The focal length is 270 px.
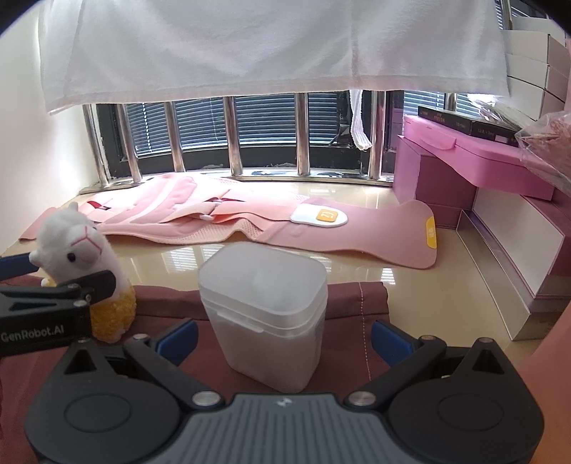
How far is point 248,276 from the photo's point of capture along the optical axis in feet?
0.44

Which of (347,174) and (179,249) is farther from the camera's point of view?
(347,174)

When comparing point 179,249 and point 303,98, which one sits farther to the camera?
point 303,98

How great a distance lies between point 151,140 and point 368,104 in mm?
537

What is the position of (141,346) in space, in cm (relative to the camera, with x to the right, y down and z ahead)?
(-4.9, 3.0, 7.7)

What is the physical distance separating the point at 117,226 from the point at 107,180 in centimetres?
36.9

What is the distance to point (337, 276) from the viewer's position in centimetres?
24.8

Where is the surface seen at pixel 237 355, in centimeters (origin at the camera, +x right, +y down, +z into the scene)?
(-3.0, 6.0, 15.5)

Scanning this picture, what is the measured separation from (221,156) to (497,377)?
61.6cm

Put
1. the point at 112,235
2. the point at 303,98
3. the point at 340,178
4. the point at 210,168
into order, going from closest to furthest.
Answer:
the point at 112,235
the point at 303,98
the point at 340,178
the point at 210,168

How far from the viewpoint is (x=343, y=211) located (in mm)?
358

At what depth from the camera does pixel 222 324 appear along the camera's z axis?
138 mm

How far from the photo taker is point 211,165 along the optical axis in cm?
57.9

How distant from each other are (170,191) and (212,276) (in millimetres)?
382

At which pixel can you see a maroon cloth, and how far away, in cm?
[352,333], 18.1 cm

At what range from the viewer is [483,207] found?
0.852 ft

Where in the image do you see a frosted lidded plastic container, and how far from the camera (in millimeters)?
(267, 307), 119 millimeters

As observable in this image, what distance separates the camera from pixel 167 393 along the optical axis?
5.3 centimetres

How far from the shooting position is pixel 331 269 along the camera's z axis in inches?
10.15
